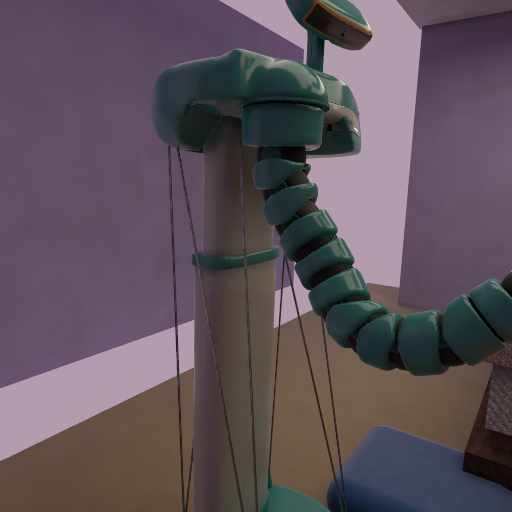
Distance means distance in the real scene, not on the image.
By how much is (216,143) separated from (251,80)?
10.12 inches

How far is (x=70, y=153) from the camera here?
2617 millimetres

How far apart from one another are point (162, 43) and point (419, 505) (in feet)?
10.393

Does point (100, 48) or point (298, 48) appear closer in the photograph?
point (100, 48)

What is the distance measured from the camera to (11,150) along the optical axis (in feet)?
7.654

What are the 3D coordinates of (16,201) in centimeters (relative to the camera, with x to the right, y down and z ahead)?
(-134.7, -30.6, 238.7)

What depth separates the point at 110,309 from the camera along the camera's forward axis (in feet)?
9.848

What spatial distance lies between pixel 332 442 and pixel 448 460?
21.74 inches

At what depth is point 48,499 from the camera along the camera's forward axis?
1603 millimetres

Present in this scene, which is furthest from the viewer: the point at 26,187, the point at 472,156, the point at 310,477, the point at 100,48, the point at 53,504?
the point at 472,156

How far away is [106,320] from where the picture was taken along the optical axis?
2.985m

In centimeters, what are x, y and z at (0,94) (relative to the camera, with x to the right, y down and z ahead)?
(-135.7, -85.8, 225.4)

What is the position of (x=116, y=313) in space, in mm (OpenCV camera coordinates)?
(-1002, 413, 3049)

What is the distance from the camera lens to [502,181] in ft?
12.299

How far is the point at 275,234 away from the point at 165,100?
391.6 cm

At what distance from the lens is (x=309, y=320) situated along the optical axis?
12.577 ft

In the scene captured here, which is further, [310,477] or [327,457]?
[327,457]

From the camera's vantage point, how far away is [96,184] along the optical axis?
2.792 metres

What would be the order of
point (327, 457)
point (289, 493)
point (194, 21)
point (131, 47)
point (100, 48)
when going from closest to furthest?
point (289, 493)
point (327, 457)
point (100, 48)
point (131, 47)
point (194, 21)

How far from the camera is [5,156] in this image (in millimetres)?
2311

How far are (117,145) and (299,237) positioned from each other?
96.94 inches

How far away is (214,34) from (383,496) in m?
3.480

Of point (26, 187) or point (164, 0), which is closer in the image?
point (26, 187)
